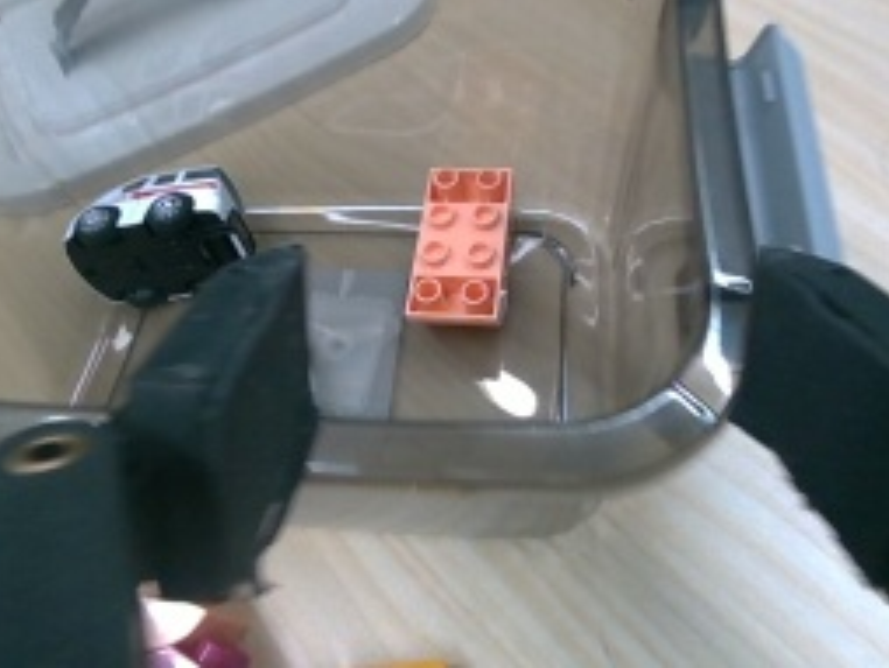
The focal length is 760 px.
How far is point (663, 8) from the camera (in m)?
0.193
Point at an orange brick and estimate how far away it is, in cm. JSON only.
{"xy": [460, 264], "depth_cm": 26.8}
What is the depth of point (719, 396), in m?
0.125
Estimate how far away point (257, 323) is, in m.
0.081
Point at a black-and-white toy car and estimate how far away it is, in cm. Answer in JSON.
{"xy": [159, 232], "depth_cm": 26.8}
